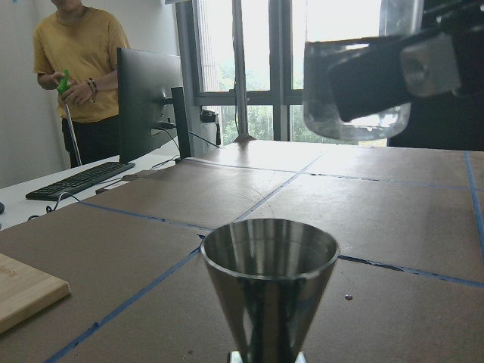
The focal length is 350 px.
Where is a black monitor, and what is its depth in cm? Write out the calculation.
Position in the image: (148, 75)
Edge pixels: (152, 52), (154, 149)
Size in the image = √((154 - 152)² + (149 - 52)²) = 97 px
Real size ≈ 31.0 cm
Depth = focal length × real size / size in the image = 350 × 31.0 / 97 = 111.9 cm
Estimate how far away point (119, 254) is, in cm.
56.9
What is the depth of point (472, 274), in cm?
46.6
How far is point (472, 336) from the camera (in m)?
0.36
